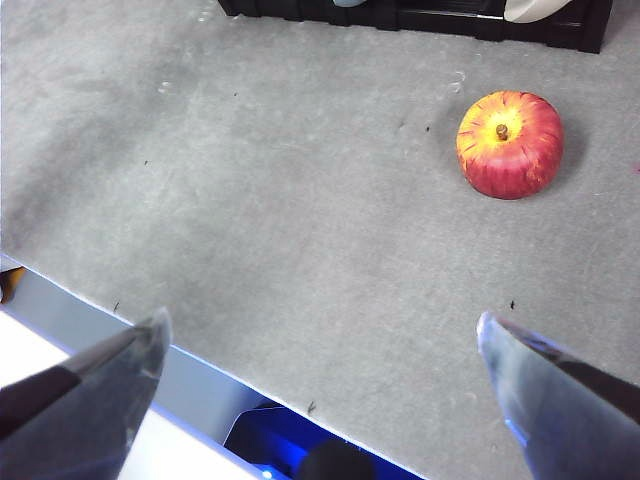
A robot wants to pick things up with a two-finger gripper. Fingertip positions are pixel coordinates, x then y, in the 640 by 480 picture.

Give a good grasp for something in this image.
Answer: [[443, 155], [579, 150]]

